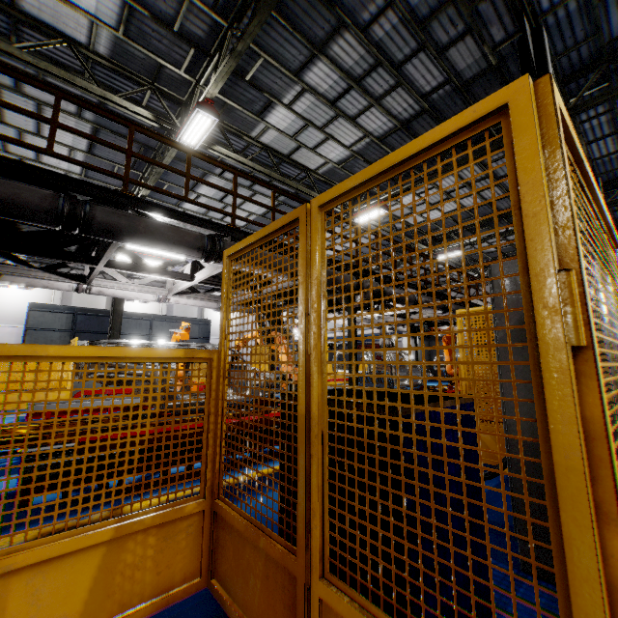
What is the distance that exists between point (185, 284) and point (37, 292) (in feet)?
77.5

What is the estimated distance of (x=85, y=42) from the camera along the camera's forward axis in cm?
763

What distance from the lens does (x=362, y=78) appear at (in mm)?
8500

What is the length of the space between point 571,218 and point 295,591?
1.81m

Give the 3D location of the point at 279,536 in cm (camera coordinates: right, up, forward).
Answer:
(-15, -114, 155)

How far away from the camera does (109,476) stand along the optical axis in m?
3.60

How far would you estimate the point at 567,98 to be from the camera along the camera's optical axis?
8984mm

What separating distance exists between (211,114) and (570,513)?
9.56 m

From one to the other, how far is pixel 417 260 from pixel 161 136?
627 cm

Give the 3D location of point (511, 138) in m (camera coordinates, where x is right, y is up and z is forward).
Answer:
(0.62, 0.52, 0.95)

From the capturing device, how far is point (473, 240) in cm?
1728

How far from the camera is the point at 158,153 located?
1138cm

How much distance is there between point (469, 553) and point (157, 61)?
1110 cm

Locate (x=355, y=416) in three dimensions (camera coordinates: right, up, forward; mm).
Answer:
(193, -445, 1276)

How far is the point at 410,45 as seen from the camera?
25.2 feet

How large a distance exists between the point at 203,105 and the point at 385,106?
543 cm

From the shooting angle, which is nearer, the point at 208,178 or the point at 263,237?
the point at 263,237

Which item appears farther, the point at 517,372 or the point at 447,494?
the point at 517,372

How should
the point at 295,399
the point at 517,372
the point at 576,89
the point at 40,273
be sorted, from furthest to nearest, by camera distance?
the point at 576,89
the point at 40,273
the point at 517,372
the point at 295,399

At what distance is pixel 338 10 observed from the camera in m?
6.85

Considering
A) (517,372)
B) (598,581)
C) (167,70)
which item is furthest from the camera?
(167,70)

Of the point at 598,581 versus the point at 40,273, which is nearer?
the point at 598,581

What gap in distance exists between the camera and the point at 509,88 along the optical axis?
3.09 feet
